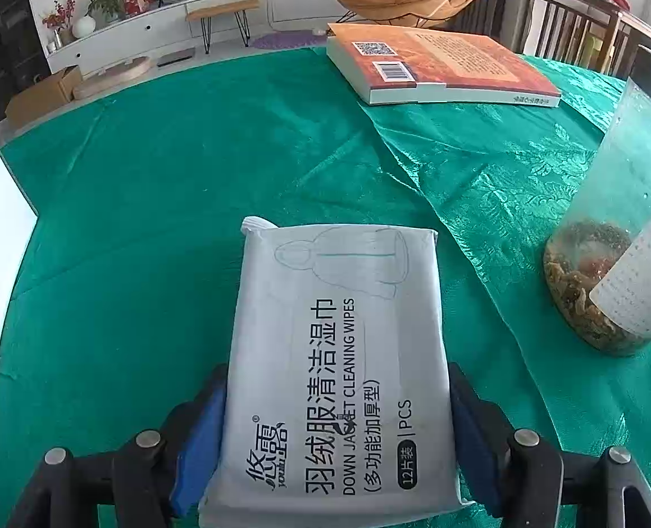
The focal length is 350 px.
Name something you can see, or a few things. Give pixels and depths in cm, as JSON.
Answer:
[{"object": "wipes pack", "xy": [339, 372], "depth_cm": 9.7}, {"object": "thick paperback book", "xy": [443, 63], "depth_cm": 25.9}]

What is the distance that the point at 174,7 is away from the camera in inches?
69.42

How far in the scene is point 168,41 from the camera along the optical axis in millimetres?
1946

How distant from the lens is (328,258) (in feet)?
0.406

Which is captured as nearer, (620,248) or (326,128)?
(620,248)

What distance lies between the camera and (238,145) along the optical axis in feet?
0.699

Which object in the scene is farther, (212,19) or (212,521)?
(212,19)

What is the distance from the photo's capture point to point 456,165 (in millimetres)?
196

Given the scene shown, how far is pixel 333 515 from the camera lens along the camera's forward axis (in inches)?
2.87

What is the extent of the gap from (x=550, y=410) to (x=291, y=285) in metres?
0.111

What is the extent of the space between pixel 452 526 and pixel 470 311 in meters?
0.085

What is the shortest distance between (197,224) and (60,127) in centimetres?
28.5

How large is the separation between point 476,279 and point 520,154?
124 millimetres

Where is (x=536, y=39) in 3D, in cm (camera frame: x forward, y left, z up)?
(158.7, -135.4, 149.6)

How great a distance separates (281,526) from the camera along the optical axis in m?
0.072

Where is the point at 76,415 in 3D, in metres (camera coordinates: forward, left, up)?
(0.107, 0.106, -0.062)

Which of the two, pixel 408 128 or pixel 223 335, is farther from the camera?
pixel 408 128

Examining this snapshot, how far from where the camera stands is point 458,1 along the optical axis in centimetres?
139.7
